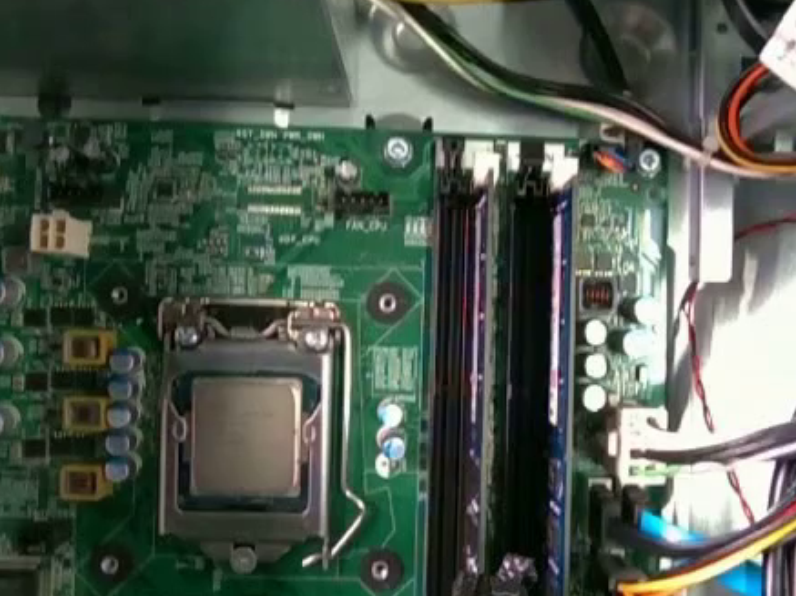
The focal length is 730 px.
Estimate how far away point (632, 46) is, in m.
0.22
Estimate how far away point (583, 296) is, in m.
0.20
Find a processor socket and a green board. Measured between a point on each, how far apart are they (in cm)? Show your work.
Processor socket: pixel (246, 456), depth ≈ 19.7 cm
Green board: pixel (48, 237), depth ≈ 19.4 cm
Gap across the image ≈ 8.0 cm
Depth gap = 19.7 - 19.4 = 0.3 cm
Distance = sqrt(gap across the image^2 + depth gap^2) = sqrt(8.0^2 + 0.3^2) = 8.0 cm
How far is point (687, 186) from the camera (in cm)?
21.8
